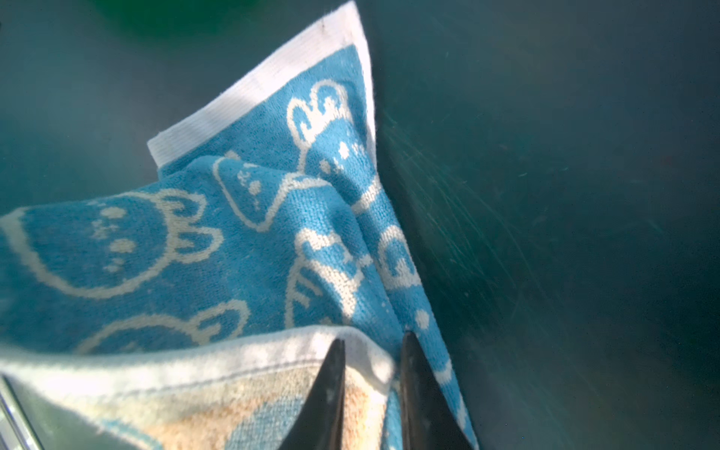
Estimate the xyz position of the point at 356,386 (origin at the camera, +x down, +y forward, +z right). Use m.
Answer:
(0.059, 0.090, -0.002)

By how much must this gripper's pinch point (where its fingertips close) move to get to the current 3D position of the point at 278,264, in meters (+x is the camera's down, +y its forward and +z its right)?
(-0.027, 0.022, -0.038)

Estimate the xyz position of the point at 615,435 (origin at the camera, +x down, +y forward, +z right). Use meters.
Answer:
(0.084, 0.101, 0.101)

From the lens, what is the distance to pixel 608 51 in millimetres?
98

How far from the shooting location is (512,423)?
0.365ft

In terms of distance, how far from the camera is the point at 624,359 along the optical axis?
0.099m

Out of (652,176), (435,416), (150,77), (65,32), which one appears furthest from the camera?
(65,32)

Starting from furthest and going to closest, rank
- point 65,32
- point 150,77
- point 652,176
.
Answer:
1. point 65,32
2. point 150,77
3. point 652,176

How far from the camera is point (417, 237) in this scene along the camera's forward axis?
0.122m

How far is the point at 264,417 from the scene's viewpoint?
105 millimetres

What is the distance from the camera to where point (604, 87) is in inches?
3.90

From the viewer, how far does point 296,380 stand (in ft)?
0.334

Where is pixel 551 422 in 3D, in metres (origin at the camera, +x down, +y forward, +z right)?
(0.084, 0.107, 0.080)

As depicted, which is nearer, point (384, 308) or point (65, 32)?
point (384, 308)

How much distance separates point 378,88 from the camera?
0.124 m

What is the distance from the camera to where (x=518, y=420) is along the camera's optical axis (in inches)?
4.35

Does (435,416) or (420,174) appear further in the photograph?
(420,174)

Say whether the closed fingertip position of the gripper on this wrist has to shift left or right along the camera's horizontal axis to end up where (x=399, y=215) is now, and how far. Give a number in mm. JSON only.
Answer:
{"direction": "right", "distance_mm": 19}

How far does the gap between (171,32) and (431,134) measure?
0.590ft

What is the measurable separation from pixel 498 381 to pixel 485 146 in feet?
0.322

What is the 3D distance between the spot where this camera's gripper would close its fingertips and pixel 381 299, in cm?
2.0

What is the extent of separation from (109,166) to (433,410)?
24.8 cm

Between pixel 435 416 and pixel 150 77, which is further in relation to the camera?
pixel 150 77

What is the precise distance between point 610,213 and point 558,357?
5.9 centimetres

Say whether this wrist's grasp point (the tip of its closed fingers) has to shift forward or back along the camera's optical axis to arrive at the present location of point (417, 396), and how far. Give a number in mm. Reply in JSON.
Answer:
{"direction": "back", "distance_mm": 27}

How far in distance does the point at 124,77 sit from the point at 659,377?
32.8cm

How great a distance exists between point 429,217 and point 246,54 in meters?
0.135
